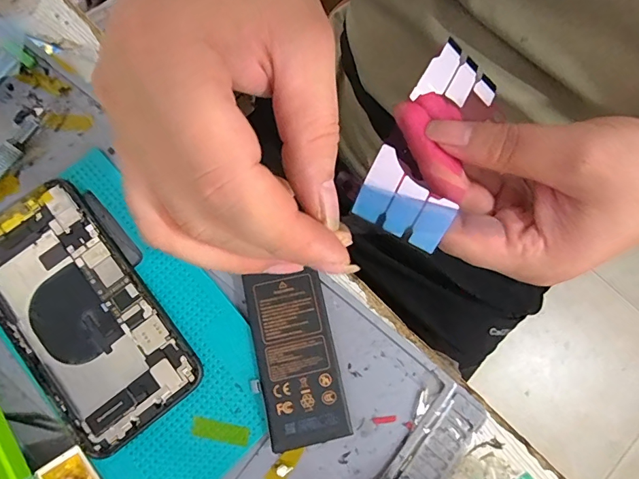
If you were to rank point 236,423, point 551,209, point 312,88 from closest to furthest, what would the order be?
point 312,88, point 551,209, point 236,423

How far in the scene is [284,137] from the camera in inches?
5.68

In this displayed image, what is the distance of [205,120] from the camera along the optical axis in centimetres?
10.6

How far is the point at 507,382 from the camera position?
0.964 metres

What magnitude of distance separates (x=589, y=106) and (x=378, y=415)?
24.2 cm

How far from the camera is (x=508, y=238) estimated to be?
184mm

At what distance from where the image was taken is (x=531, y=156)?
0.590 feet

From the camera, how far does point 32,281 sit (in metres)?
0.241

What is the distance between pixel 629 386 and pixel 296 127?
1.169m

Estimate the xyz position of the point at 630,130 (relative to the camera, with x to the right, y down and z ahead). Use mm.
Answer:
(127, -45, 169)

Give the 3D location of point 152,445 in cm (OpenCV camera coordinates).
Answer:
(-9.2, 11.3, 22.8)

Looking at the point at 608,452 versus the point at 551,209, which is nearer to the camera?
the point at 551,209

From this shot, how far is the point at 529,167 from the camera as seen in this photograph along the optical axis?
18.2 centimetres

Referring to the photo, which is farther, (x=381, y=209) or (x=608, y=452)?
(x=608, y=452)

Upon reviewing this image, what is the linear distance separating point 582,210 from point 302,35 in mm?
135

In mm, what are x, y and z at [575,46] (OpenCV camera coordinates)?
(162, -122, 262)

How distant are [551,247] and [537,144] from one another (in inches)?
1.76

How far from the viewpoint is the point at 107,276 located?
23.8 centimetres

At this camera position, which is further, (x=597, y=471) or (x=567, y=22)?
(x=597, y=471)

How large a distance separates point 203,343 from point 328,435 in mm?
87

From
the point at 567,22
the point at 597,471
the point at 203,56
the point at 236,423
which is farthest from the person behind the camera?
the point at 597,471

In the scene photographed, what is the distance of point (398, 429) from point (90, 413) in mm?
171

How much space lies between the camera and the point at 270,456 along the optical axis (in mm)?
232
